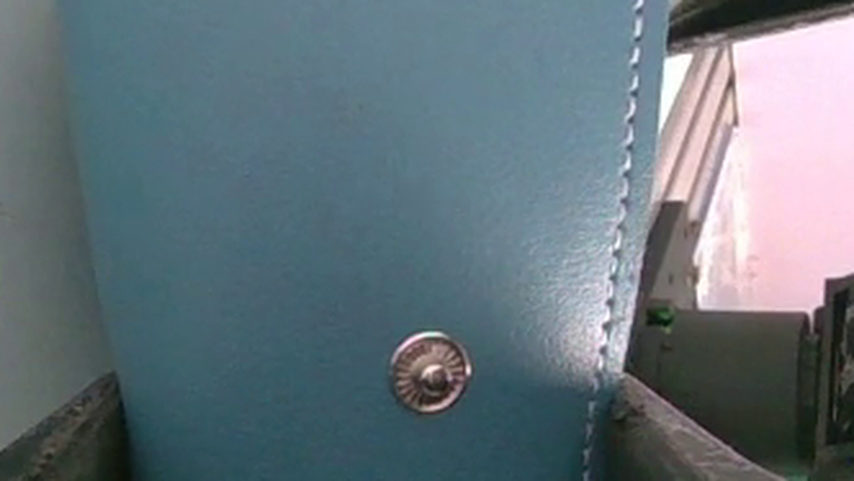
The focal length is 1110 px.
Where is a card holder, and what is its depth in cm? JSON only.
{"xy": [369, 47], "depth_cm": 10.7}
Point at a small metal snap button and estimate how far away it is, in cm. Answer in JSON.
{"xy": [430, 363], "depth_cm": 11.6}
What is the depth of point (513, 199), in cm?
11.4
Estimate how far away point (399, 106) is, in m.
0.109
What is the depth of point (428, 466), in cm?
11.9
